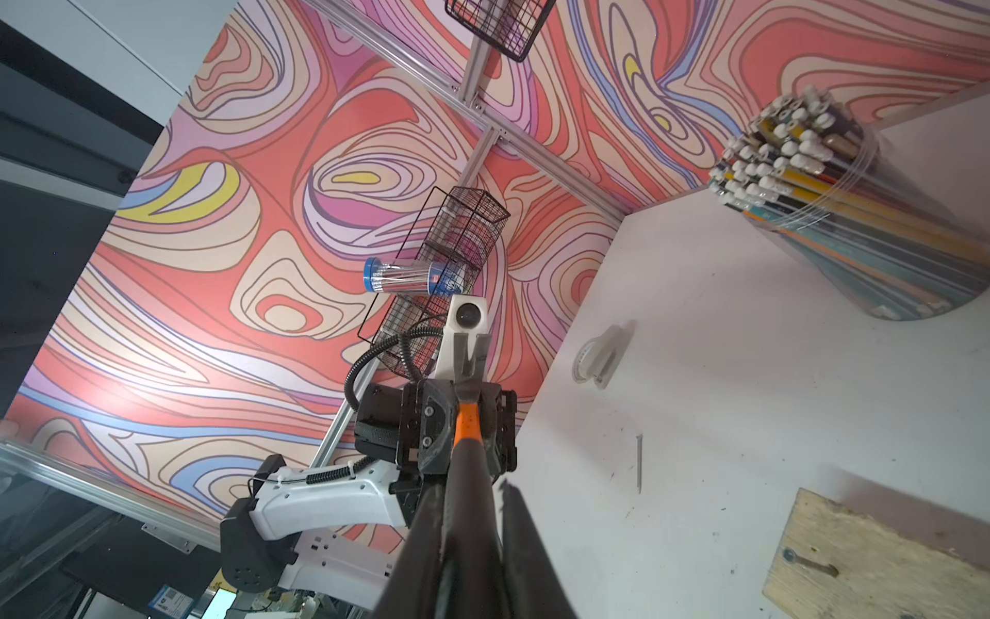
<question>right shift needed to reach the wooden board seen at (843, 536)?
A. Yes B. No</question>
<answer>A</answer>
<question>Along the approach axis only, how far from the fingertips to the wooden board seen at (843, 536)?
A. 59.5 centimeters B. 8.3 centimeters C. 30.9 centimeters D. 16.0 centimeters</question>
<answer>B</answer>
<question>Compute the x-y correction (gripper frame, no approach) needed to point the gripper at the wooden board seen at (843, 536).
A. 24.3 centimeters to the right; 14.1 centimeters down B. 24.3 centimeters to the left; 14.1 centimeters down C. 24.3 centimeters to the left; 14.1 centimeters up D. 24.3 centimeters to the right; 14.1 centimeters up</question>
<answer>A</answer>
